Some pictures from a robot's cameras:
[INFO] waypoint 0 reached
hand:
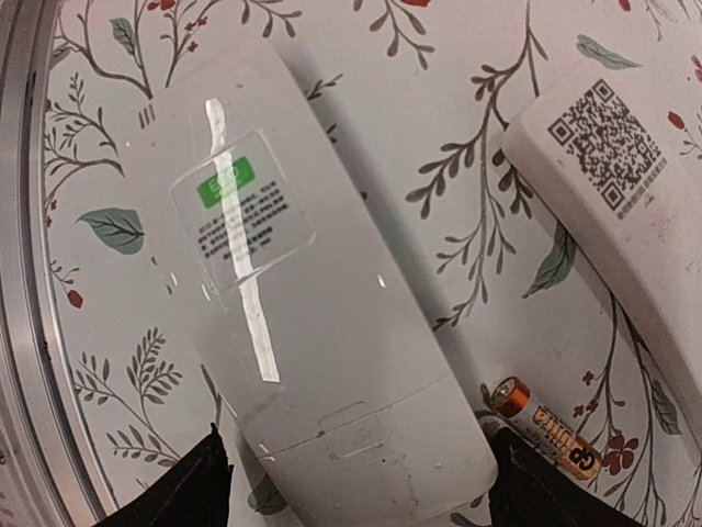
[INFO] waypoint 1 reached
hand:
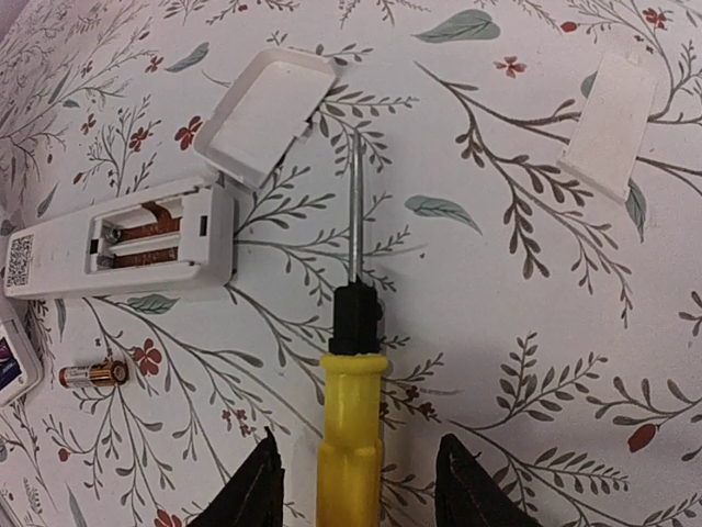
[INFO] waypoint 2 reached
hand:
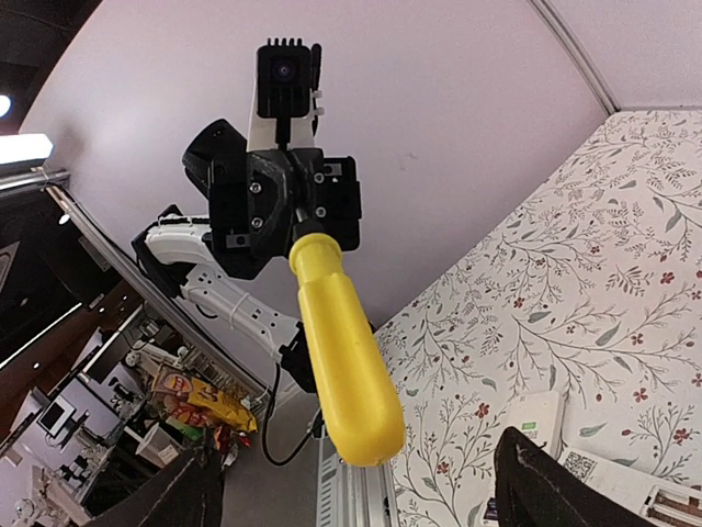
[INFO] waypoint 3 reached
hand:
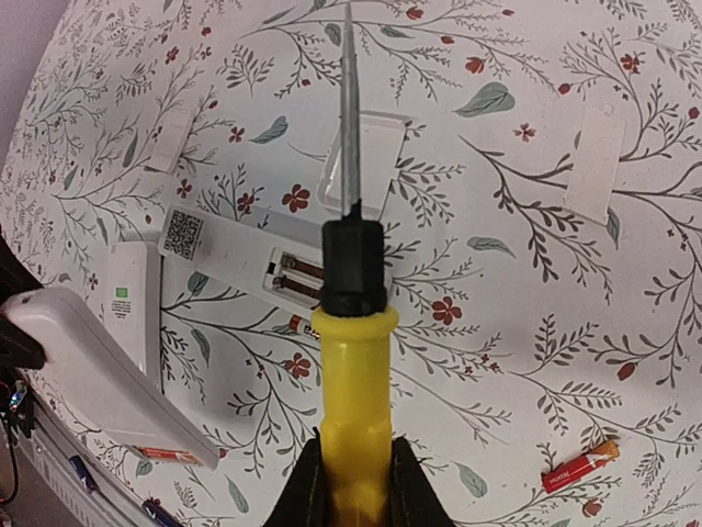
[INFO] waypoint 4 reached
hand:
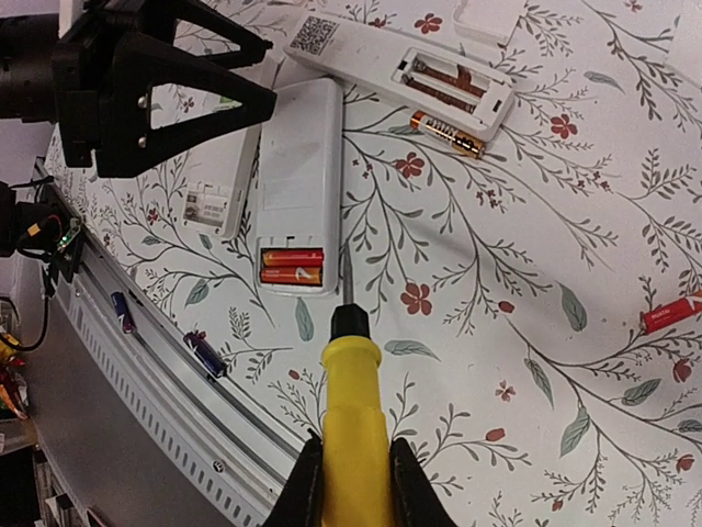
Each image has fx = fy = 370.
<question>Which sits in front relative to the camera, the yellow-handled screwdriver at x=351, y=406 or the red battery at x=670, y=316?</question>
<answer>the yellow-handled screwdriver</answer>
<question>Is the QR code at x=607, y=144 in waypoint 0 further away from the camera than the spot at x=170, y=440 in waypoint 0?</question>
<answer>no</answer>
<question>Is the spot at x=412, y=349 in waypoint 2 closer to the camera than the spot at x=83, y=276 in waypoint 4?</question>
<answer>no</answer>
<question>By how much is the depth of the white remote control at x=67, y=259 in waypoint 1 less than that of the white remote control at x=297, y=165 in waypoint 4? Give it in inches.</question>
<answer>3.5 in</answer>
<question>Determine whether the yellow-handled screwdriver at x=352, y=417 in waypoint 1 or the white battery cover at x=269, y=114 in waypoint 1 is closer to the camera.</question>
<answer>the yellow-handled screwdriver</answer>
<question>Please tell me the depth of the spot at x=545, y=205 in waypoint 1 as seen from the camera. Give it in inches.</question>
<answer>4.1 in</answer>
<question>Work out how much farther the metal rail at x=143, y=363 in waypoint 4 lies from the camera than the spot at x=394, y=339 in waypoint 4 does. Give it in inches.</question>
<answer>3.8 in</answer>
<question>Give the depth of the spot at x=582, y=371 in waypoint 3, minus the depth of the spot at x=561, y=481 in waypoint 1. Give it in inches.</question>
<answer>2.7 in</answer>
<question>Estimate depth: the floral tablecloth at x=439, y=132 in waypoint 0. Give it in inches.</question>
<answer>3.9 in</answer>
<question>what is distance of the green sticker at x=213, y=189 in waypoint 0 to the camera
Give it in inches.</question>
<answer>3.4 in</answer>
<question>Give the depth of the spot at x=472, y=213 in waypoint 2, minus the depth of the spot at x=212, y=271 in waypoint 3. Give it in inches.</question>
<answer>20.3 in</answer>
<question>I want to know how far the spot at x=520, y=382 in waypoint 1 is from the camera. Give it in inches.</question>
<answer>3.8 in</answer>
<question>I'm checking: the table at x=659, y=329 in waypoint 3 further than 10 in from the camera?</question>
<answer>no</answer>
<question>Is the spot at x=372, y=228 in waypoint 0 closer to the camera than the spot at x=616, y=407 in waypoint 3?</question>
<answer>yes</answer>
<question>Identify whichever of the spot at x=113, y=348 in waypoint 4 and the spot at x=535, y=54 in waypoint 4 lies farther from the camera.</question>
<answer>the spot at x=113, y=348 in waypoint 4</answer>
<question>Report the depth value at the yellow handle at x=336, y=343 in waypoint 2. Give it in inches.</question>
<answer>3.4 in</answer>
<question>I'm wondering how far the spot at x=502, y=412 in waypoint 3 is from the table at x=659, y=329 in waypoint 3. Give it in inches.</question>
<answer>3.7 in</answer>
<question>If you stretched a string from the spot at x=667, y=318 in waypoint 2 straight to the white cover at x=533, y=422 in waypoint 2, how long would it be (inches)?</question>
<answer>6.5 in</answer>
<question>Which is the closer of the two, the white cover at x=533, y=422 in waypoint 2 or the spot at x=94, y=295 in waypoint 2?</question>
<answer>the white cover at x=533, y=422 in waypoint 2</answer>
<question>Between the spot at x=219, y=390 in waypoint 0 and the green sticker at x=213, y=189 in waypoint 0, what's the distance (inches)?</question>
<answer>1.9 in</answer>
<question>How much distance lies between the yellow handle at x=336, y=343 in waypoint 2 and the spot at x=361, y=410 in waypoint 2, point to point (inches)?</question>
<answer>0.8 in</answer>
